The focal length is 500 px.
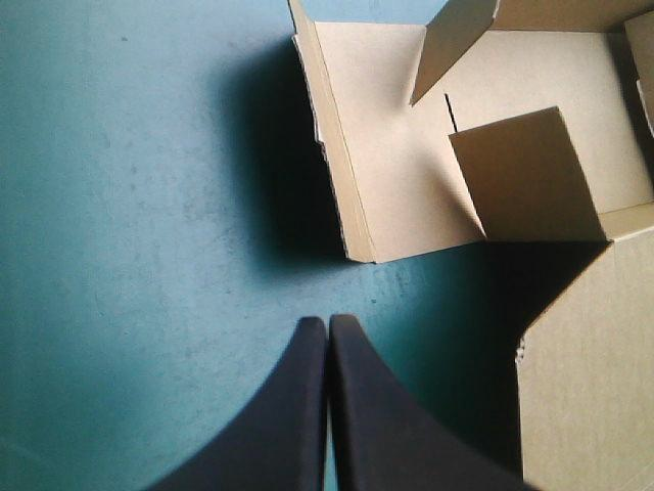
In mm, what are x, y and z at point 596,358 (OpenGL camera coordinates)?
(161, -82, -301)

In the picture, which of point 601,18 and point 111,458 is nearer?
point 111,458

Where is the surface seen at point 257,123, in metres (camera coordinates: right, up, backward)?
(-0.044, 0.064, -0.334)

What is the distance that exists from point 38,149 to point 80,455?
0.158m

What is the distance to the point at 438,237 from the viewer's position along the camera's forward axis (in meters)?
0.373

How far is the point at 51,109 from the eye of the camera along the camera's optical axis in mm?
281

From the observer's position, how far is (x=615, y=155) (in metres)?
0.474

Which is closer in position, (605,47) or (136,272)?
(136,272)

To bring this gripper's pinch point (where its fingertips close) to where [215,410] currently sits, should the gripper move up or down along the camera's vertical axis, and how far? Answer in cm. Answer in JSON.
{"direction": "down", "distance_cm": 7.4}

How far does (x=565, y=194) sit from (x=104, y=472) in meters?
0.301

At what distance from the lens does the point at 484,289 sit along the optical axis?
384 millimetres

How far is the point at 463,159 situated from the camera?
37.6 cm

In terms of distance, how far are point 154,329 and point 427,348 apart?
182 mm

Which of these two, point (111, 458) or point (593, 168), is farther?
point (593, 168)

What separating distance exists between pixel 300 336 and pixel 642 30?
20.41 inches

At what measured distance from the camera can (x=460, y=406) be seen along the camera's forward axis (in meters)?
0.350

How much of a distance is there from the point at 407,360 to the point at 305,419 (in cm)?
28.0

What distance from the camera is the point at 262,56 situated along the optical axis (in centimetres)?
34.8

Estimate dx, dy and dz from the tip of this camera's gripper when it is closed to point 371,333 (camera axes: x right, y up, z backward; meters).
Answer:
(0.030, -0.044, -0.214)

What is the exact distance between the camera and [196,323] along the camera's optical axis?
287mm

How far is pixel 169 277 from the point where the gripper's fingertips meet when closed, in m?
0.189

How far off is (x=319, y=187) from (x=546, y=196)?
0.484 ft

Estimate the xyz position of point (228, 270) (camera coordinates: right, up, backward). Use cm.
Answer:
(-5.7, -3.0, -30.2)

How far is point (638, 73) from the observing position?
520 mm

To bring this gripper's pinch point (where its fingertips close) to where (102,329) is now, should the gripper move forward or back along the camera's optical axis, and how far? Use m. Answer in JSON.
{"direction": "forward", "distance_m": 0.146}
